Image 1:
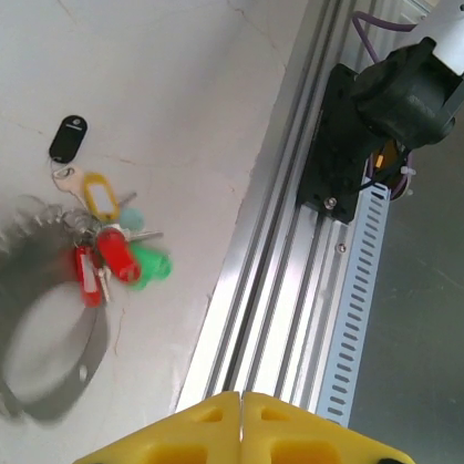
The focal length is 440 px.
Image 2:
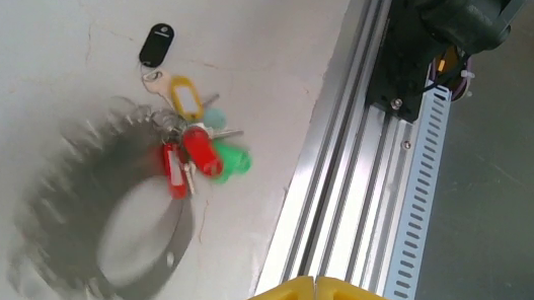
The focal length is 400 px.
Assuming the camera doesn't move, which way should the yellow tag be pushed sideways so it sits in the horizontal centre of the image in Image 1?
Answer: right
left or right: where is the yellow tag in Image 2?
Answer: left
